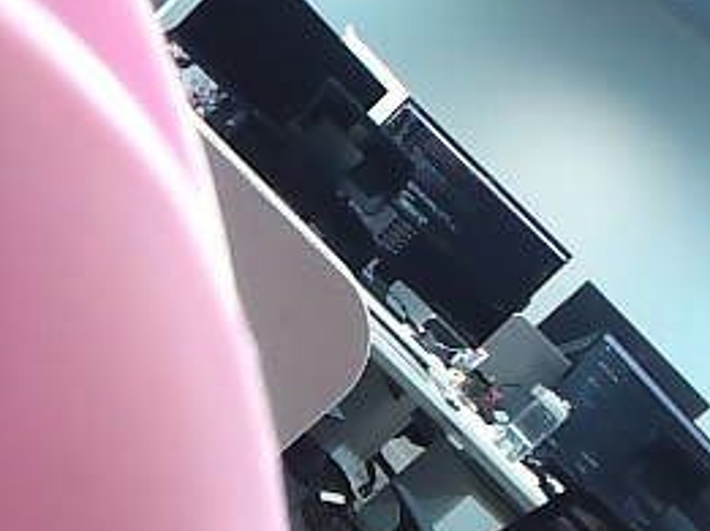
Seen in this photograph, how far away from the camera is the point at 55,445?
0.236ft

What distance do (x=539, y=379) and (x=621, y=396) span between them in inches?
17.82

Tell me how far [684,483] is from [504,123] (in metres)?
2.54

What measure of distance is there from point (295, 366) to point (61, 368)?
0.40m

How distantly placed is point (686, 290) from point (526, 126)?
2.930 ft

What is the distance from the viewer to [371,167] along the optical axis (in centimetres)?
280.6

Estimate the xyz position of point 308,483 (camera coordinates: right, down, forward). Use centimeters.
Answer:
(-13.4, 62.5, 355.9)

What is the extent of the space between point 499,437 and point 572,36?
7.077 feet

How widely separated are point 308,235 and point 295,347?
43 millimetres

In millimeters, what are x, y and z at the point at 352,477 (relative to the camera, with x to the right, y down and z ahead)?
(-9, 609, 3570)

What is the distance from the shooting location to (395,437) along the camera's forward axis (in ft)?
11.89

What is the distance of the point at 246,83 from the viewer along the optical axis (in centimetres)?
299.4

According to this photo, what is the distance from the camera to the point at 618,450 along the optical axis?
3.13 metres

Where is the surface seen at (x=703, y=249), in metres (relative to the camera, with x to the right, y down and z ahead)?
(1.347, -0.065, 4.995)

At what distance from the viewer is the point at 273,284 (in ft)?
1.51

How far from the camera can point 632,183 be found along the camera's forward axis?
5.04 m

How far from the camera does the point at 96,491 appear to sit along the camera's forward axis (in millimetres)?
74

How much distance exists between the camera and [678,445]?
9.608 ft
